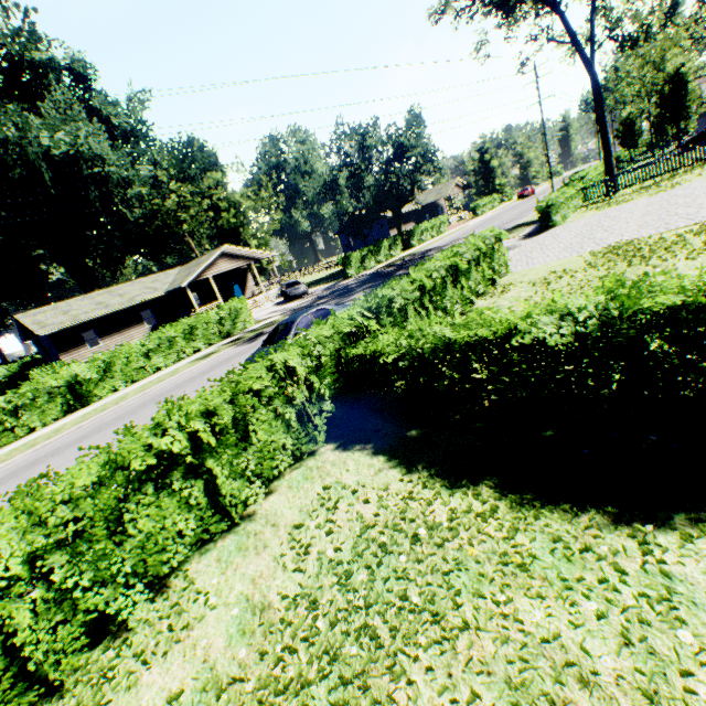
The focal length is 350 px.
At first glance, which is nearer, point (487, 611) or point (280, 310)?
point (487, 611)

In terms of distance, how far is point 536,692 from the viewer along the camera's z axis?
261 centimetres

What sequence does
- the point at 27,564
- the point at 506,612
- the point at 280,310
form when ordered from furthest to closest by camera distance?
the point at 280,310
the point at 27,564
the point at 506,612

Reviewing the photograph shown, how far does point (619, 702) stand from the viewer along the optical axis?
2441 millimetres

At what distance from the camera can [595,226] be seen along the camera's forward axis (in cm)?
1667

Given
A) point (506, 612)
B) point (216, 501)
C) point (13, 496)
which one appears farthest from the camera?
point (216, 501)

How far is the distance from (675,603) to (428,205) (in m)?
66.7

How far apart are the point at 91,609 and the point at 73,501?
4.45 feet

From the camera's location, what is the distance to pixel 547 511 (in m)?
3.97

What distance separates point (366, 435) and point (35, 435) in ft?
56.1

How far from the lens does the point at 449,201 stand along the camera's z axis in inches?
2771

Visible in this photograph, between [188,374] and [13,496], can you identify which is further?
[188,374]

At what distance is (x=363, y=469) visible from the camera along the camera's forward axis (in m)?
5.90

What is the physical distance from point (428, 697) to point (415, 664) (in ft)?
0.84

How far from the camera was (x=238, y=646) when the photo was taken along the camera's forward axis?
378 cm

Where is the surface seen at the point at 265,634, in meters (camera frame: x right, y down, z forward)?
(-0.95, 3.04, 3.80)

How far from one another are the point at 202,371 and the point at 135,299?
68.9 feet

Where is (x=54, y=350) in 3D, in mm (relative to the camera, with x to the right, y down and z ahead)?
(-24897, -230, 29453)

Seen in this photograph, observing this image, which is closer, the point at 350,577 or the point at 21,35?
the point at 350,577

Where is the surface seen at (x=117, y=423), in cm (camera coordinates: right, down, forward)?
(-903, 269, 1354)

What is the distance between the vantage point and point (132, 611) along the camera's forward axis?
432 cm

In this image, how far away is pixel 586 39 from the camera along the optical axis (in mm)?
28172

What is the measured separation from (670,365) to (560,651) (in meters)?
3.08
